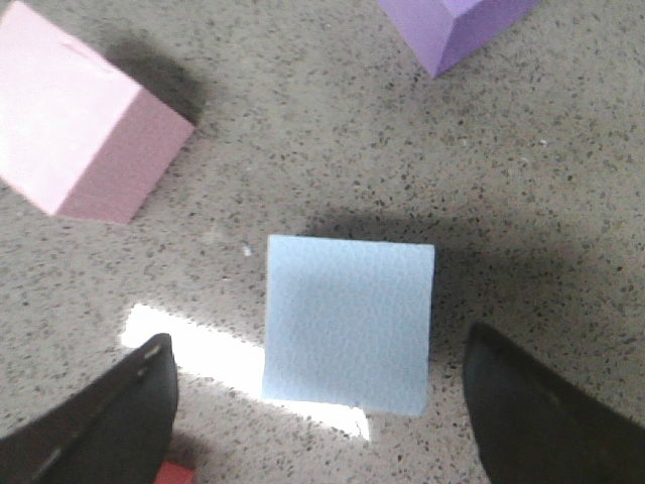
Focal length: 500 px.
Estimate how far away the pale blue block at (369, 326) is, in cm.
17.0
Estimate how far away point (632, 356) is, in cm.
22.4
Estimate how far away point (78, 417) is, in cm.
7.7
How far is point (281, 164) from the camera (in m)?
0.241
